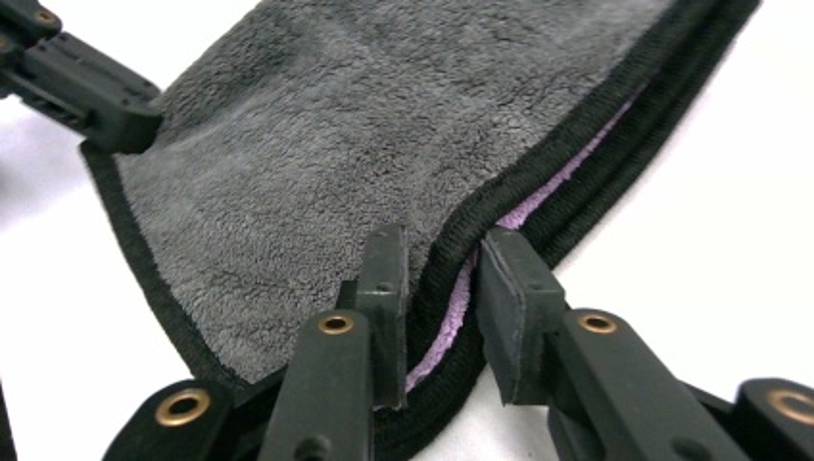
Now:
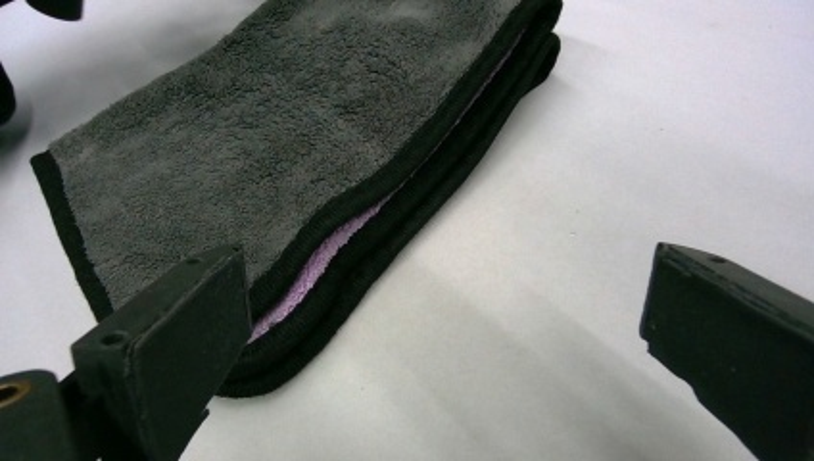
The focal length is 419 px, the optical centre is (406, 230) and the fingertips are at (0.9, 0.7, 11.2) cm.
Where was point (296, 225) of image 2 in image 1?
[425, 241]
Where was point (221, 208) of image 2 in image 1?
[331, 217]
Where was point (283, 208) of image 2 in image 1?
[410, 218]
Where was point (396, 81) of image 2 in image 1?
[537, 46]
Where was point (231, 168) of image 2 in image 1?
[331, 161]
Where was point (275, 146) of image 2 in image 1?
[386, 133]
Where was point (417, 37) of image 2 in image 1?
out of view
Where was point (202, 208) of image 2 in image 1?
[304, 216]
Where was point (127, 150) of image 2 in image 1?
[193, 141]
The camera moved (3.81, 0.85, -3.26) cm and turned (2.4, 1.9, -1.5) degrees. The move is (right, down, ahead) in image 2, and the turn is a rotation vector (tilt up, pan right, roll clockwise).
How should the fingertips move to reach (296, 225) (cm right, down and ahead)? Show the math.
Same point in image 1: (425, 241)
Lens distortion: small
Without the rotation = (425, 241) rotated by (-2.4, -1.9, 1.5) degrees = (411, 259)
Disparity in x = 411 - 296 = 115 px
Pixels from centre = 411 - 406 = 5 px
Depth = (focal length * move right - pixels from centre * move ahead) / disparity = (419 * 3.81 - 5 * (-3.26)) / 115 = (1596.39 - (-16.3)) / 115 = 1612.69 / 115 = 14.0 cm
Right of the camera = (x - centre x) * depth / focal length = (296 - 406) * 14.0 / 419 = -3.7 cm
Down from the camera = (y - centre y) * depth / focal length = (225 - 230) * 14.0 / 419 = -0.2 cm
From the fingertips = (right, down, depth) - fingertips = (-3.7, -0.2, 14.0) - (0.9, 0.7, 11.2) = (-4.6, -0.9, 2.8) cm
Between the fingers? no
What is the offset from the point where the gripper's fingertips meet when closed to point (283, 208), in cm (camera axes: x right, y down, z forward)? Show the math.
Same point in image 1: (410, 218)
Lens distortion: small
Without the rotation = (410, 218) rotated by (-2.4, -1.9, 1.5) degrees = (396, 235)
Disparity in x = 396 - 283 = 113 px
Pixels from centre = 396 - 406 = -10 px
Depth = (focal length * move right - pixels from centre * move ahead) / disparity = (419 * 3.81 - (-10) * (-3.26)) / 113 = (1596.39 - 32.6) / 113 = 1563.79 / 113 = 13.8 cm
Right of the camera = (x - centre x) * depth / focal length = (283 - 406) * 13.8 / 419 = -4.1 cm
Down from the camera = (y - centre y) * depth / focal length = (208 - 230) * 13.8 / 419 = -0.7 cm
From the fingertips = (right, down, depth) - fingertips = (-4.1, -0.7, 13.8) - (0.9, 0.7, 11.2) = (-5.0, -1.4, 2.6) cm
Between the fingers? no
